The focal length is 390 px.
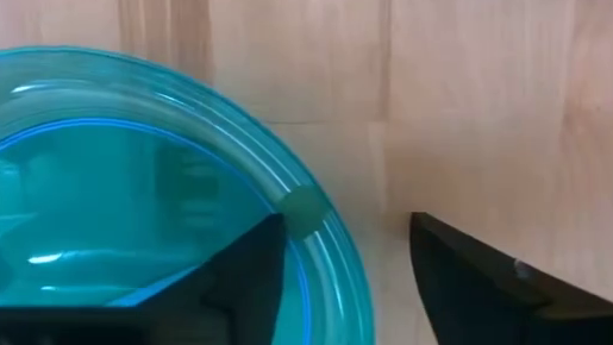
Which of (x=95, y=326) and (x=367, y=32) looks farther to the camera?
(x=367, y=32)

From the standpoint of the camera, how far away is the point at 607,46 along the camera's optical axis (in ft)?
0.306

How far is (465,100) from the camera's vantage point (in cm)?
9.8

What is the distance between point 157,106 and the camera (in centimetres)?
9.8

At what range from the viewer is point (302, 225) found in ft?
0.335

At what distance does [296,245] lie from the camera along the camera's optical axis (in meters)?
0.103

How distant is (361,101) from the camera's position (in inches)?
3.91

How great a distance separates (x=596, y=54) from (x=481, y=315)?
0.239 feet

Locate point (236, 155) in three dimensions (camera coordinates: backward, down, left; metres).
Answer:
(-0.099, -0.004, 0.018)

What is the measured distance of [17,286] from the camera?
10.8cm

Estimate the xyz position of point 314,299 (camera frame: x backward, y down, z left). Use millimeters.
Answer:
(-106, 35, -2)

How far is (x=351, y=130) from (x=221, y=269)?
0.050 metres

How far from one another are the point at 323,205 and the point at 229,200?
0.025 m

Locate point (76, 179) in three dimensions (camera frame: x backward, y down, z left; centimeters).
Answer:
(-10.2, 0.2, 6.1)

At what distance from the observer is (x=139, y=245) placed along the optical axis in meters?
0.105

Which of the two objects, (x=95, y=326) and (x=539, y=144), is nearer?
(x=95, y=326)

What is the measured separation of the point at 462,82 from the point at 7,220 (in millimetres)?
127

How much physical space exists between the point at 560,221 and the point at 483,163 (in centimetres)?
2.7

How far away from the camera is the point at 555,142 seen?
99mm

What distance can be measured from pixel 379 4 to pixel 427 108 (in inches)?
1.14
